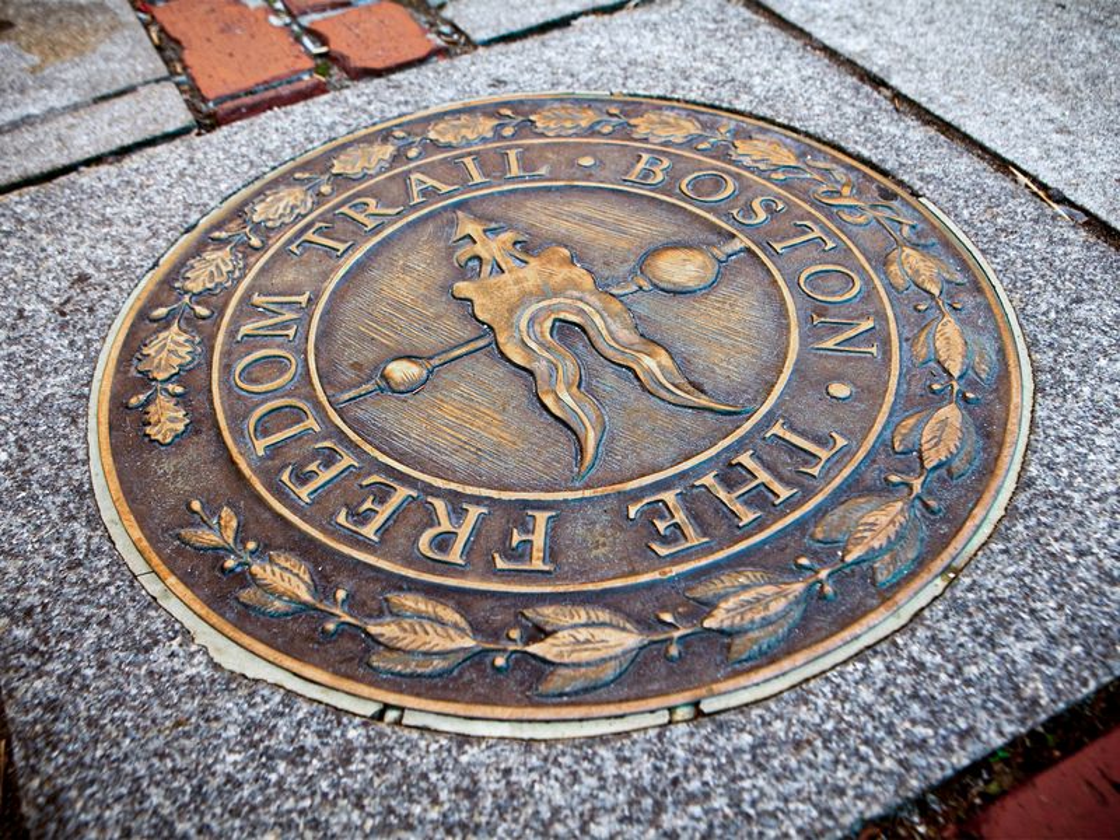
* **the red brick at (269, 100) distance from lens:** 91.5 centimetres
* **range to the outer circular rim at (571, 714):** 59.1 centimetres
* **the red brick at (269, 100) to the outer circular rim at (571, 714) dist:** 53.0 centimetres
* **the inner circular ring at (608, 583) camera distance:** 62.3 centimetres
